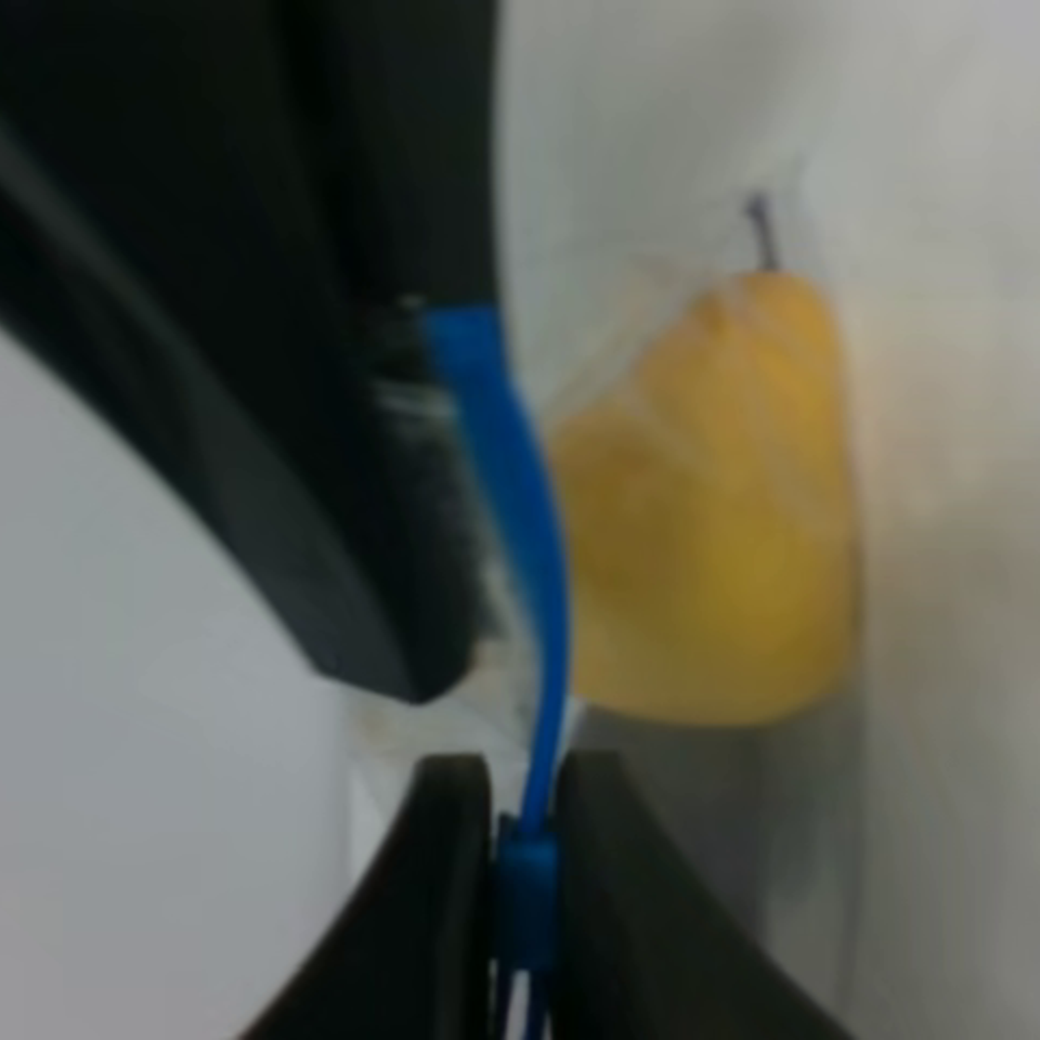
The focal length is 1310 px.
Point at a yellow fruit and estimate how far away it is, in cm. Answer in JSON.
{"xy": [703, 475], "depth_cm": 23.3}
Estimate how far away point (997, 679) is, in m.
0.241
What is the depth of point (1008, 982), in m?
0.243
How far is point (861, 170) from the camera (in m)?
0.258
